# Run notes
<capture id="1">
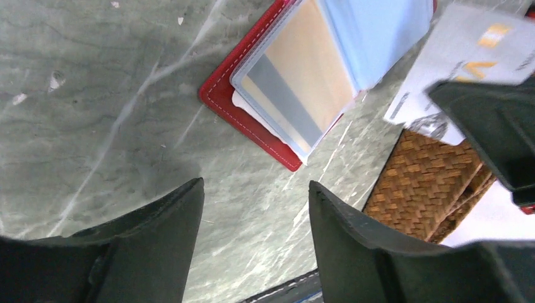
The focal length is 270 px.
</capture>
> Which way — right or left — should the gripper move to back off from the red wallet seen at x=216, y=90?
right
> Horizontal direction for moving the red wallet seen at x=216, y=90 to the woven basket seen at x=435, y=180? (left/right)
right
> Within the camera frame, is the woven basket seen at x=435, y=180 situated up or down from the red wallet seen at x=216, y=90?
down
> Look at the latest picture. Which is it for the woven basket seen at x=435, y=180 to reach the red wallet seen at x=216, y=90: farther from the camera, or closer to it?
closer
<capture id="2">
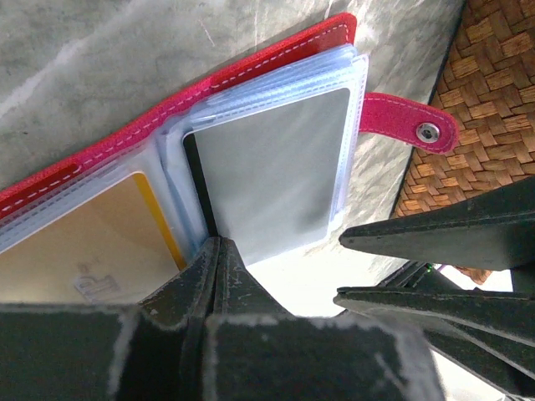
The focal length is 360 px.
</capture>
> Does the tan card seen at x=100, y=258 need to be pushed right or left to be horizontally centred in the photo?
right
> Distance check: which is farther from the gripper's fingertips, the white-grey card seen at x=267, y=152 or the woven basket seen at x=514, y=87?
the woven basket
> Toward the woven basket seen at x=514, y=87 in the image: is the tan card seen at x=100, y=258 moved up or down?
up
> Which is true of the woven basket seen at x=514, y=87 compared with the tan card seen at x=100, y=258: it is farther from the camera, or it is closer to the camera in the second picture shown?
farther
